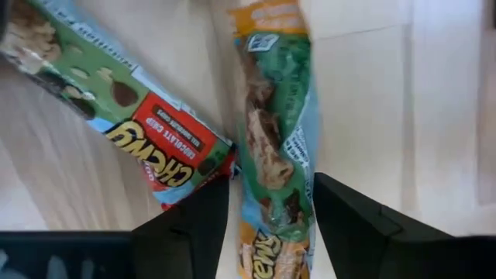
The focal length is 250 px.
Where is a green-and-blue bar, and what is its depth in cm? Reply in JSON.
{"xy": [276, 155], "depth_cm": 8.9}
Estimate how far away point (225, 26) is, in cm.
9.8
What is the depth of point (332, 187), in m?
0.088
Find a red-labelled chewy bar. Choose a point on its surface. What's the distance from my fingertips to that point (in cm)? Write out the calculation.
Where the fingertips would meet: pixel (273, 185), depth ≈ 11.0 cm
Red-labelled chewy bar: pixel (147, 127), depth ≈ 9.2 cm
Ahead = object depth - fingertip depth = 9.2 - 11.0 = -1.8 cm
Right of the fingertips ≈ -4.8 cm
Down from the fingertips ≈ -2.4 cm
Total distance = √(ahead² + right² + down²) = √((-1.8)² + (-4.8)² + (-2.4)²) = 5.7 cm
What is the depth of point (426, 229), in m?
0.061
